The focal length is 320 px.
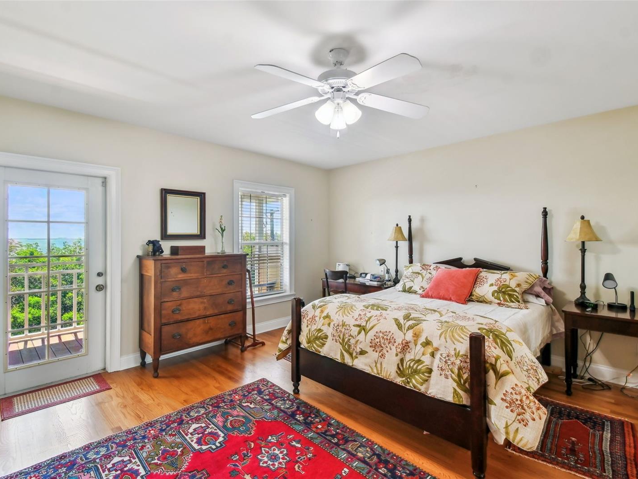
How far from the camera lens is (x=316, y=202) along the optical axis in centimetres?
510

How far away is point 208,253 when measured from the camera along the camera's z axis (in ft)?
12.5

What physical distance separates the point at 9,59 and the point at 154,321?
217 centimetres

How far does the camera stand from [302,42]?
1.84 m

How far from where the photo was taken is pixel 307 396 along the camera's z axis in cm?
262

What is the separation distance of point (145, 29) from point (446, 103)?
2.21 metres

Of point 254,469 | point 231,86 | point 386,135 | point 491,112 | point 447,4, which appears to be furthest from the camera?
point 386,135

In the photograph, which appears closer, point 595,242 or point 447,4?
point 447,4

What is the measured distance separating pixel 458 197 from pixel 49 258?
419 cm

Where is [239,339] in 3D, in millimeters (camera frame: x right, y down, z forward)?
(-915, 1154, 3714)

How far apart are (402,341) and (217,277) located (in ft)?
7.06

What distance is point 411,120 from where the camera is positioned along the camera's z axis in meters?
3.01

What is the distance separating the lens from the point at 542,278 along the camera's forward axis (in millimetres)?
3020

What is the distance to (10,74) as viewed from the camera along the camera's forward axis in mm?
2215

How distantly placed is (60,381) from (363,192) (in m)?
4.05

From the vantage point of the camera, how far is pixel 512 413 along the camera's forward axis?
5.20ft

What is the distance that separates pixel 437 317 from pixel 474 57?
5.40ft

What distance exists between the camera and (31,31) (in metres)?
1.76

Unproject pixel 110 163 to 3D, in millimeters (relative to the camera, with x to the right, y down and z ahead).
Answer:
(-2009, -728, 3095)

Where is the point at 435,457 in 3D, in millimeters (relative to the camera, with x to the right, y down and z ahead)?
(694, 1292, 1893)

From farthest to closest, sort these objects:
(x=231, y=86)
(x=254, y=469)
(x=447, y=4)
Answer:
(x=231, y=86), (x=254, y=469), (x=447, y=4)

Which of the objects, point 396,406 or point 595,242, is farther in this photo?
point 595,242

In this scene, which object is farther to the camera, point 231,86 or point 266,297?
point 266,297
